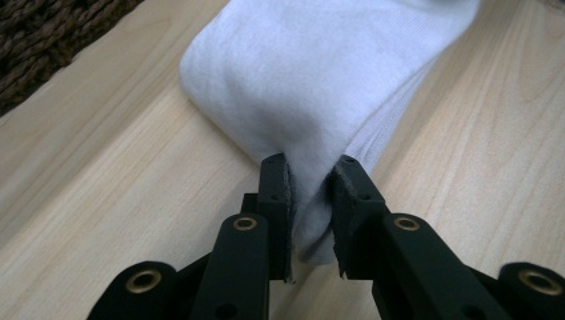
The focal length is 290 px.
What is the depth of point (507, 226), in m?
0.112
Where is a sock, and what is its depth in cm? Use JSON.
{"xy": [299, 80], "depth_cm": 9.3}
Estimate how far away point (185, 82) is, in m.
0.107
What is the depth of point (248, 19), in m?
0.100
